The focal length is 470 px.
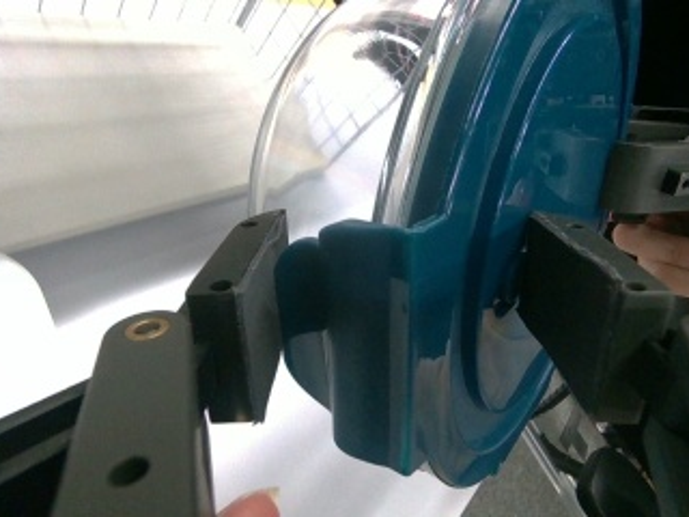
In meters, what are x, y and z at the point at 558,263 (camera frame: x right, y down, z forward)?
(0.045, 0.001, 0.095)

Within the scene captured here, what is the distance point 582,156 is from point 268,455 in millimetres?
246

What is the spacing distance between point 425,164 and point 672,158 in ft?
0.398

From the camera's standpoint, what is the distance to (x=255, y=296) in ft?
0.280

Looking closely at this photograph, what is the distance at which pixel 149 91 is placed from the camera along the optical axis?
0.343 meters

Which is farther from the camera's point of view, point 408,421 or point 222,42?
point 222,42

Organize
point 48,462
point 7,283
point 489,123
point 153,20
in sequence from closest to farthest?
point 48,462
point 489,123
point 7,283
point 153,20

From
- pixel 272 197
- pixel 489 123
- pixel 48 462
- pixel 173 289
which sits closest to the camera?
pixel 48 462

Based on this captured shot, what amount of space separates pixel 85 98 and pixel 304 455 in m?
0.270

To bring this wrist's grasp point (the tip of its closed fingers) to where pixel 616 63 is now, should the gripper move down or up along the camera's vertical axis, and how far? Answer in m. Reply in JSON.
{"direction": "up", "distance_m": 0.058}

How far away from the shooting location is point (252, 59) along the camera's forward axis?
43.0 cm

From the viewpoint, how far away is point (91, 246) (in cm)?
28.5

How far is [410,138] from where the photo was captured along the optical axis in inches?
3.50

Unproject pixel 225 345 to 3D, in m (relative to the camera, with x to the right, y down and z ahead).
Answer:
(-0.020, 0.015, 0.080)

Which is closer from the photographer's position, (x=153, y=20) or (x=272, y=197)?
(x=272, y=197)

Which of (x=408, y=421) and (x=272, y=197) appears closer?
(x=408, y=421)

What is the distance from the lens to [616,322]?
0.250 feet

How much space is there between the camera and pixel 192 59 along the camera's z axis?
384 millimetres

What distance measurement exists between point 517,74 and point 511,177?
0.020 metres

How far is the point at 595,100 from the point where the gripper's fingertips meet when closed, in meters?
0.081

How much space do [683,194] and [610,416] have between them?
0.386ft

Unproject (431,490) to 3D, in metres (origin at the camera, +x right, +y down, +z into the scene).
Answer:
(0.067, 0.177, 0.352)

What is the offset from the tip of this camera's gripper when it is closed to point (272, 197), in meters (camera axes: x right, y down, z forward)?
(-0.036, -0.016, 0.050)

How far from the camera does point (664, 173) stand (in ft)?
0.511

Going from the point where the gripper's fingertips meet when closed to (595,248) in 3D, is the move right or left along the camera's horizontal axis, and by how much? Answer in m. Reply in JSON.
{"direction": "right", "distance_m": 0.037}

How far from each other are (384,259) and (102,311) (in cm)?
24.0

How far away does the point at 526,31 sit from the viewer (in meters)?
0.088
